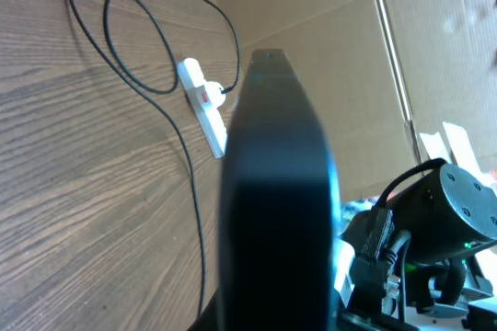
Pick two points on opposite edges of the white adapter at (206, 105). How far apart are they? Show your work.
True size ~ 6.6 cm
Opposite edges: (195, 111), (225, 98)
Apparent size = sqrt((225 - 195)**2 + (111 - 98)**2) = 33 px
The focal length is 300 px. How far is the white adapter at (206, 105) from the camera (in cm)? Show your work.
Depth = focal length * true size / apparent size = 300 * 6.6 / 33 = 60.0 cm
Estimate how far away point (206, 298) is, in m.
0.473
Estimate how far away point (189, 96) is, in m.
0.583
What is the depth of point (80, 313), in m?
0.288
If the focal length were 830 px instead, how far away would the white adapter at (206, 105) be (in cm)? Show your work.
Depth = focal length * true size / apparent size = 830 * 6.6 / 33 = 166.0 cm
